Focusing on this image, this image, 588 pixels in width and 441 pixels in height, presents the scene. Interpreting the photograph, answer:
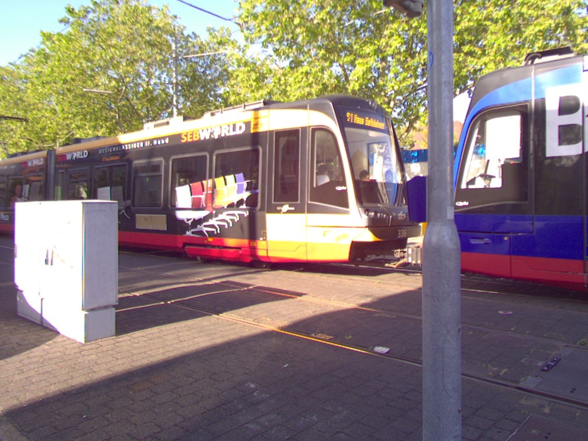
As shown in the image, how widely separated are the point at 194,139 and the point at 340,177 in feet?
12.7

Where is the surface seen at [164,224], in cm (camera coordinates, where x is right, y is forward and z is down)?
(-314, 1162, 8)

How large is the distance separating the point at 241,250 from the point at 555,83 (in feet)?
20.7

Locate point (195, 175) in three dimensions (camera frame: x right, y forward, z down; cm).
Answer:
(-282, 1361, -125)

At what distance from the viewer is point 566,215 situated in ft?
19.7

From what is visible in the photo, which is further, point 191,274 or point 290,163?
point 191,274

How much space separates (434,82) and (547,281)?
555cm

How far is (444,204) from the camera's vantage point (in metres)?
1.82

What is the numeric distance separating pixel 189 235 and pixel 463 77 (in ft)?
31.1

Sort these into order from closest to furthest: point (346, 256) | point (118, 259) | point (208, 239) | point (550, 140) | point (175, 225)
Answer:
point (118, 259)
point (550, 140)
point (346, 256)
point (208, 239)
point (175, 225)

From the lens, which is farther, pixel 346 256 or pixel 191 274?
pixel 191 274

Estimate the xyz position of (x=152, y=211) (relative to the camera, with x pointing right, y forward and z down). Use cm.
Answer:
(-351, 1192, -22)

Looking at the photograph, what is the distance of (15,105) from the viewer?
134 ft

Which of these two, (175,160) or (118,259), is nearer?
(118,259)

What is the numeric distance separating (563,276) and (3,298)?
7.95 metres

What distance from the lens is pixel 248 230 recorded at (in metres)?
9.60

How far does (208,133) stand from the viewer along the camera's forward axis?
10.4 m

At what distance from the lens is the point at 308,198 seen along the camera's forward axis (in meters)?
8.38

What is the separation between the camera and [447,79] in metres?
1.82

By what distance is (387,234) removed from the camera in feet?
25.4

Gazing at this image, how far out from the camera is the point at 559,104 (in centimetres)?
605

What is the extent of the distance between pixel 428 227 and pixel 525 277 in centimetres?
276

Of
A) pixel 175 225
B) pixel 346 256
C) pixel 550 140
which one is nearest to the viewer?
pixel 550 140
